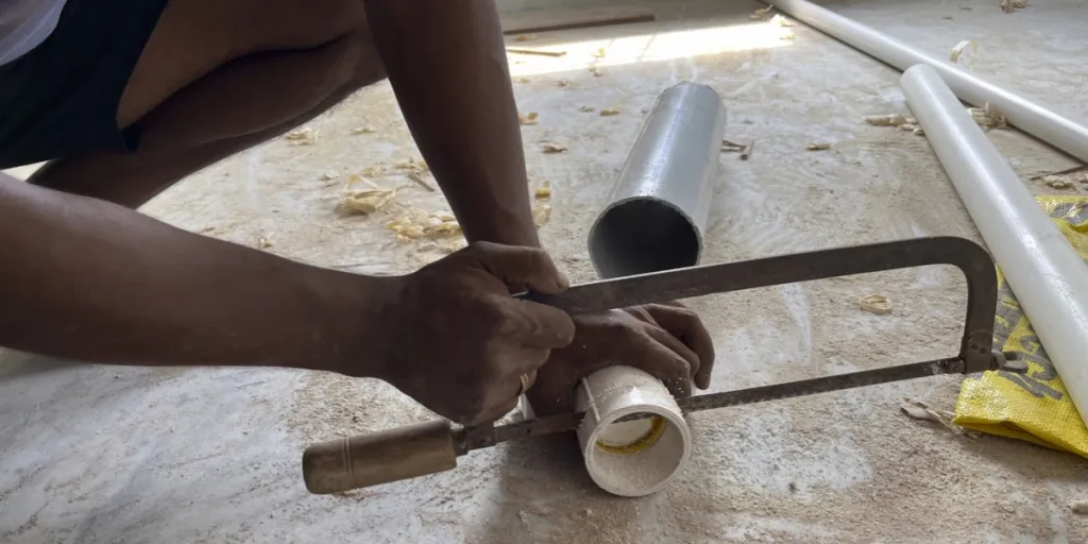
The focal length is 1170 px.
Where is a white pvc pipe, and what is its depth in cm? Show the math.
Location: (634, 440)
Edges: (604, 368), (653, 491)
Apparent span = sqrt((653 - 604)^2 + (491 - 368)^2) = 132 px
Real span: about 8.1 cm
Distance from the camera = focal length * real span / apparent span = 1170 * 8.1 / 132 = 71.8 cm
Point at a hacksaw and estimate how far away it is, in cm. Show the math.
Location: (678, 285)
Edges: (303, 459), (993, 269)
Apparent span = sqrt((993 - 303)^2 + (459 - 269)^2) = 716 px
Real span: about 40.9 cm
Distance from the camera = focal length * real span / apparent span = 1170 * 40.9 / 716 = 66.8 cm
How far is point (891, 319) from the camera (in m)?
0.875
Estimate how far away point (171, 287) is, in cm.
56.2
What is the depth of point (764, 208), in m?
1.084
